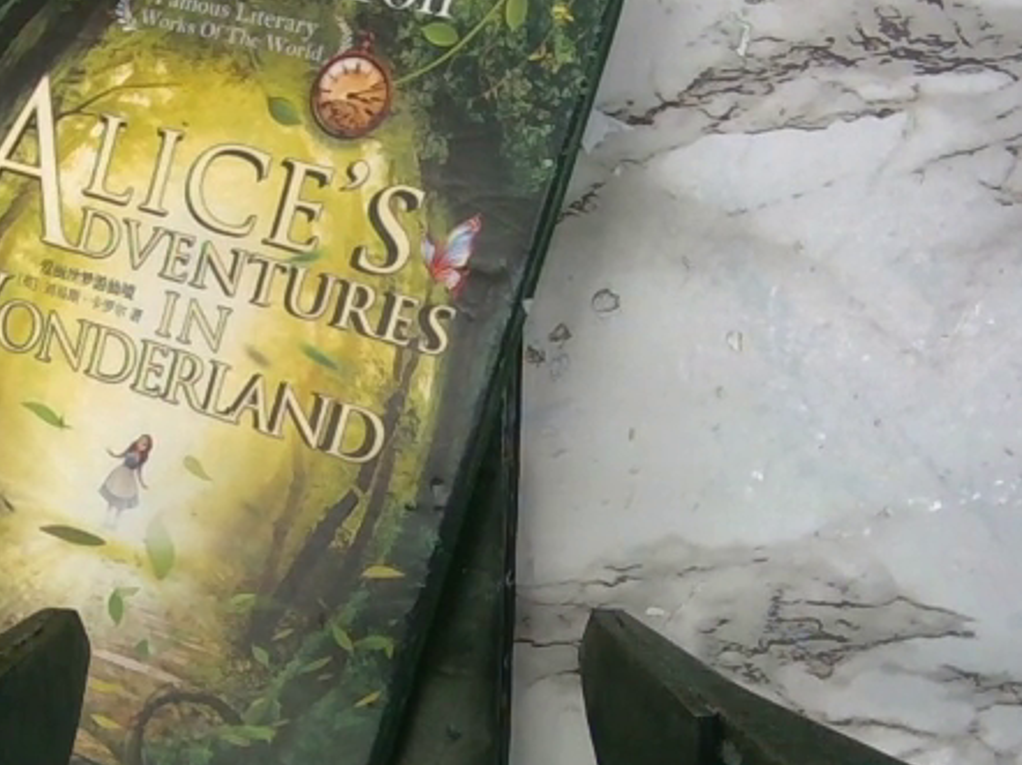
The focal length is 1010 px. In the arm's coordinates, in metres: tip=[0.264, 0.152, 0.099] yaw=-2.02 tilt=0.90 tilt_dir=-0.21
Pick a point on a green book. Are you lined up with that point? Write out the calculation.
Green book: at (239, 139)
Going straight down, the gripper lands at: (413, 593)
Error right in the image ≈ -0.035 m
Error up in the image ≈ 0.093 m
Image right, in the arm's axes = (cos(yaw), sin(yaw)) = (cos(-2.02), sin(-2.02)) = (-0.434, -0.901)
Image up, in the arm's axes = (-sin(yaw), cos(yaw)) = (0.901, -0.434)
Move = error right × image right + error up × image up = -0.035 × (-0.434, -0.901) + 0.093 × (0.901, -0.434) = (0.099, -0.009) m
Target = tip + move = (0.264, 0.152) + (0.099, -0.009) = (0.363, 0.143) m
Distance to move = √(0.099² + (-0.009)²) = 0.099 m
Lined up (within 0.02 m)? 0.099 ≥ 0.02, so no
